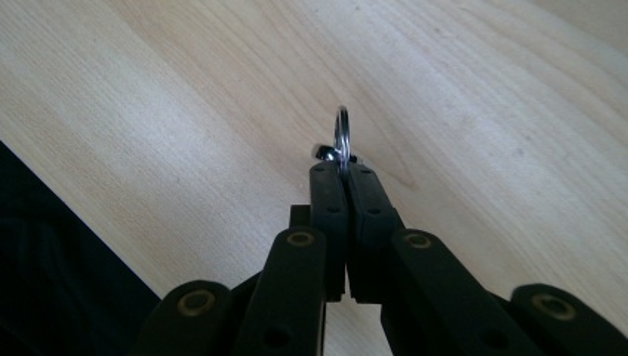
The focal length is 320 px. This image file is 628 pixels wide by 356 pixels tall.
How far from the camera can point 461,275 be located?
0.062 meters

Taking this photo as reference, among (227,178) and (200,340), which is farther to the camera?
(227,178)

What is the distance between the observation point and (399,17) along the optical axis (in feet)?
0.513

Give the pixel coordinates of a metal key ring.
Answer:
(342, 132)

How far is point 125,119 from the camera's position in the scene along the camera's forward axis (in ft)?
0.545

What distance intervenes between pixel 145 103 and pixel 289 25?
3.28 inches

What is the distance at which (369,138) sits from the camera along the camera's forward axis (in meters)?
0.159

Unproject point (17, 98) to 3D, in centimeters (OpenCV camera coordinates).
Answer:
(-15.6, -4.2, 16.9)

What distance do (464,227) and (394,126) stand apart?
6.0cm

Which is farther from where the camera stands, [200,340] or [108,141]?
[108,141]

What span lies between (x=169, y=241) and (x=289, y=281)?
0.420ft

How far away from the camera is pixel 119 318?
17.7 centimetres

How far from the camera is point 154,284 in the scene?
168mm

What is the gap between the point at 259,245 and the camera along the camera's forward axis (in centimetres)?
16.4

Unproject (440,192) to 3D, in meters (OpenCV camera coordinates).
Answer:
(0.063, 0.007, 0.158)

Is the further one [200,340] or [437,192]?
[437,192]

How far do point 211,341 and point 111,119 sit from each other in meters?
0.158

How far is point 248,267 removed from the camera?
0.165 m
